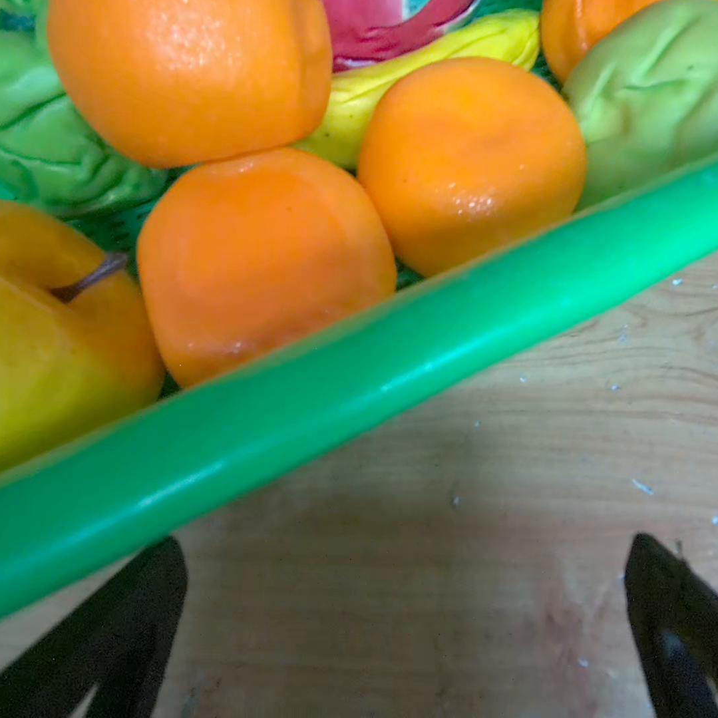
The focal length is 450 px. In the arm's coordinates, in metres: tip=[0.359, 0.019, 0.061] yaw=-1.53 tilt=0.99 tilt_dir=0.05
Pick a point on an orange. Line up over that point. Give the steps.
Orange: pixel (185, 14)
Where the gripper would land: (400, 569)
Error right in the image ≈ -0.046 m
Error up in the image ≈ 0.099 m
Image right, in the arm's axes = (cos(yaw), sin(yaw)) = (cos(-1.53), sin(-1.53)) = (0.041, -0.999)
Image up, in the arm's axes = (-sin(yaw), cos(yaw)) = (0.999, 0.041)
Move = error right · image right + error up · image up = -0.046 · (0.041, -0.999) + 0.099 · (0.999, 0.041) = (0.097, 0.050) m
New position = tip + move = (0.359, 0.019) + (0.097, 0.050) = (0.456, 0.069) m
Length of the move = √(0.097² + 0.050²) = 0.109 m
Already lined up (within 0.02 m)? 0.109 ≥ 0.02, so no
